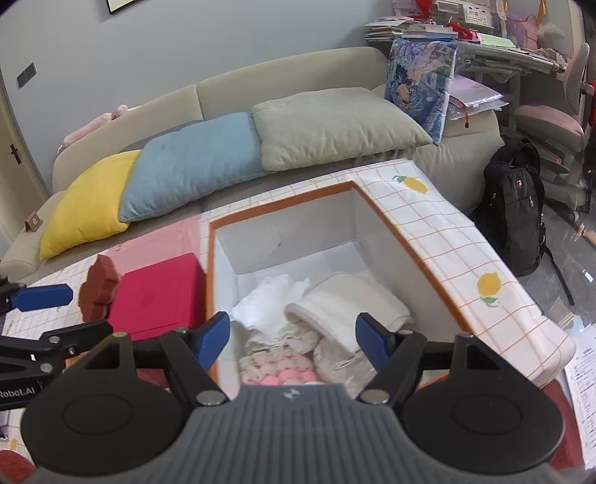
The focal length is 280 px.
Which of these is closer to the viewer: the crumpled white cloth near [268, 302] or the red box near [157, 294]?
Answer:
the red box
What's the length of the vector from the crumpled white cloth near [268, 302] to the black backpack near [514, 209]?
Answer:
approx. 770 mm
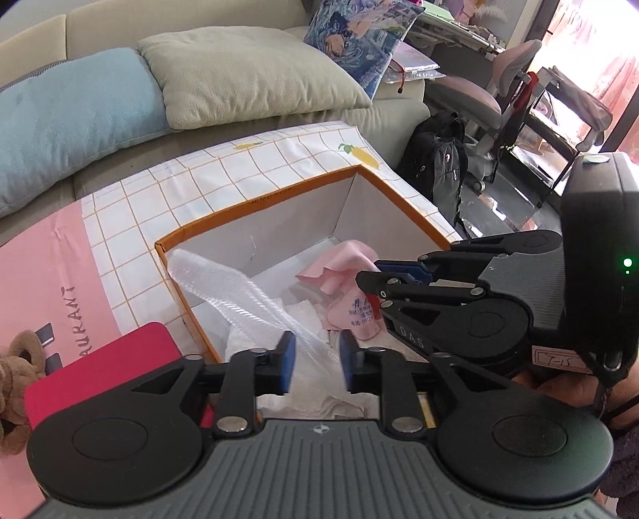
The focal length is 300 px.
Which of these is closer to the viewer: the pale office chair near [479, 100] or the red rectangular case near [100, 371]?
Answer:
the red rectangular case
What's the length of the vector from the pale office chair near [479, 100] to the red rectangular case near [100, 371]?
Answer:
approx. 1535 mm
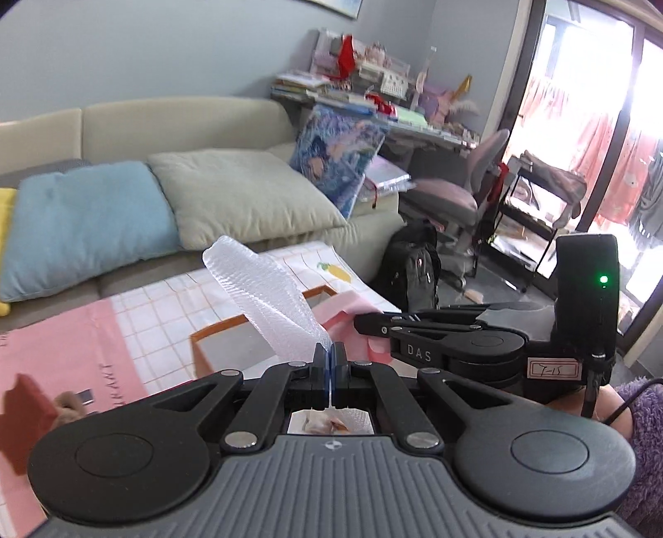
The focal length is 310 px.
Which of these is closer to the viewer: the spot at [383, 201] or the spot at [546, 208]?
Answer:
the spot at [383, 201]
What's the length of the vector from the spot at [318, 192] to the spot at [487, 87]?
Answer:
approx. 1722 mm
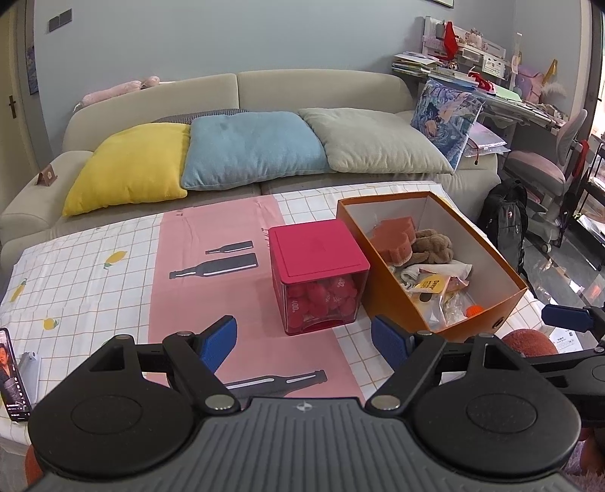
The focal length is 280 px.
Which of these is closer to the viewer: the red lidded cube container near [318, 273] or the brown plush toy near [433, 246]?
Answer:
the red lidded cube container
What's the length of the vector from the open orange cardboard box near [477, 322] to the red lidded cube container near [318, 273]?
Answer:
approx. 222 mm
